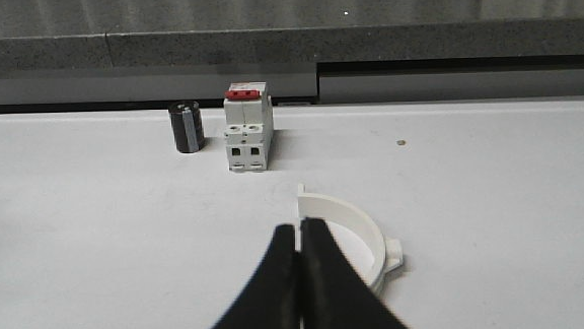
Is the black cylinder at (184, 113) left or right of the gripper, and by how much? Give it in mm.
It comes to 113mm to the left.
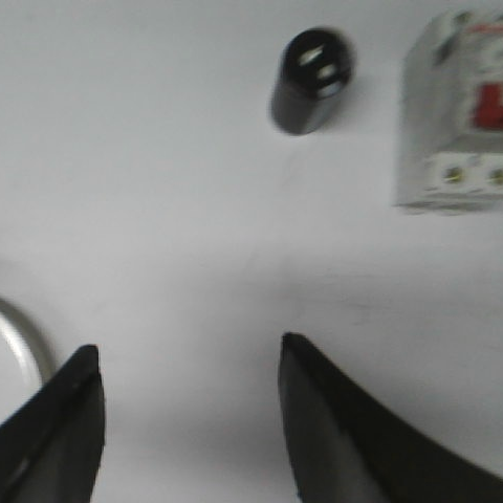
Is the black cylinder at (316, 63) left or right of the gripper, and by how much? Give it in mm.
It comes to 49mm to the right.
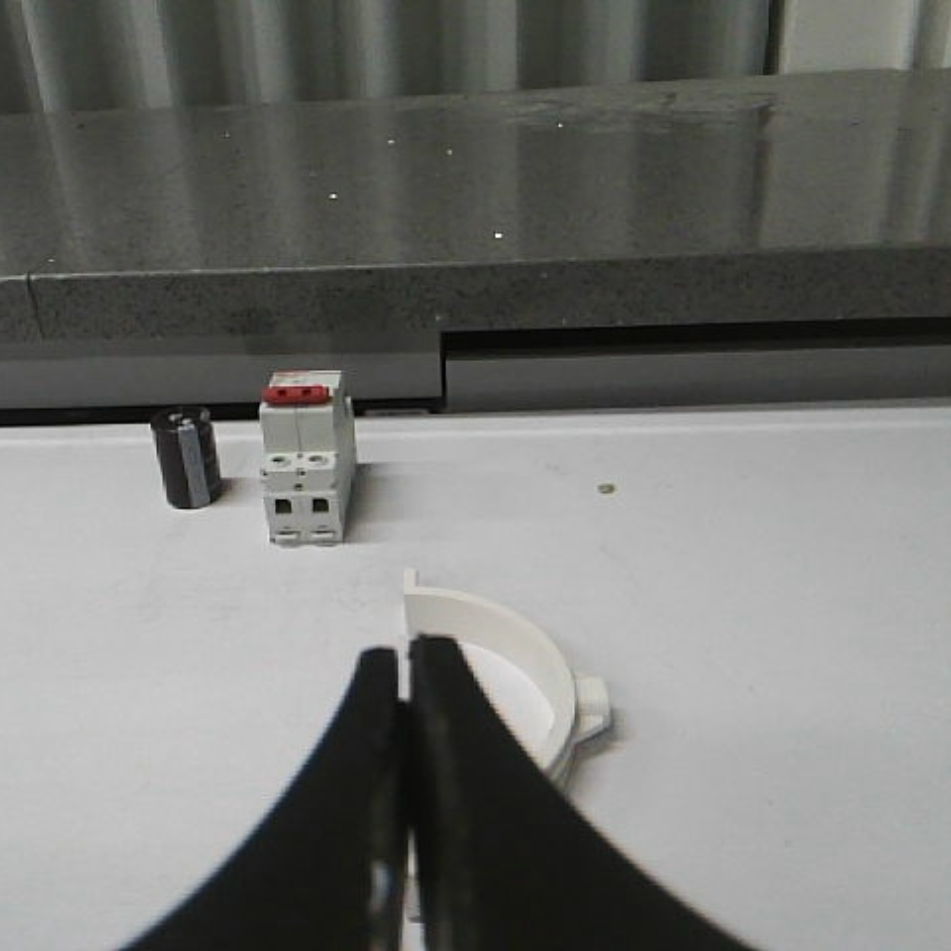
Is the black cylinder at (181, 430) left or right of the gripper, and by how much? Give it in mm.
It comes to 113mm to the left.
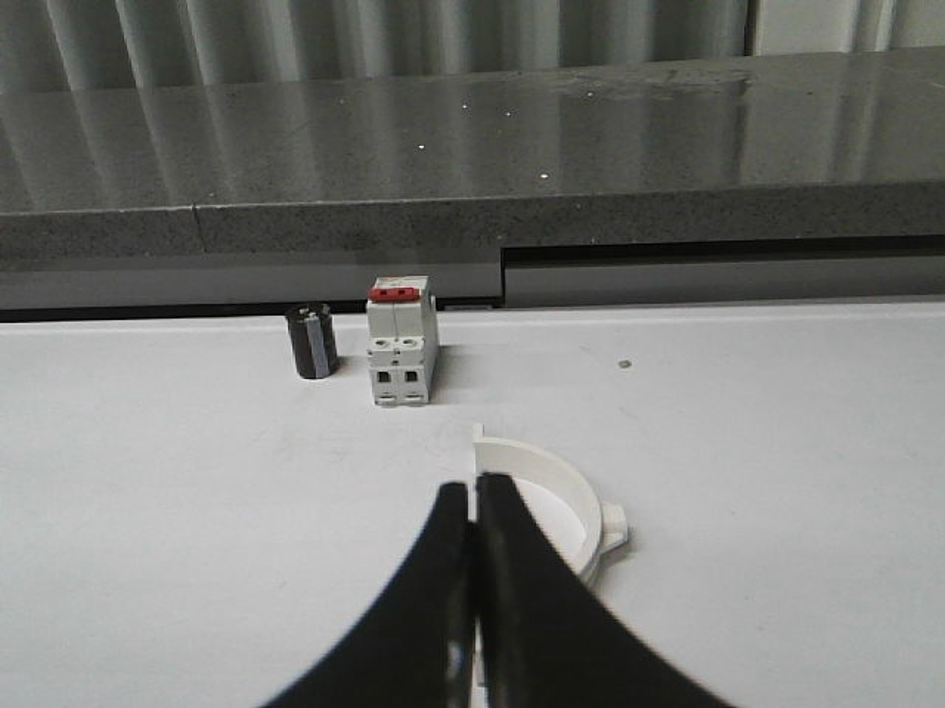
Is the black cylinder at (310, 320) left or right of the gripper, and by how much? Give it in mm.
It comes to 110mm to the left.
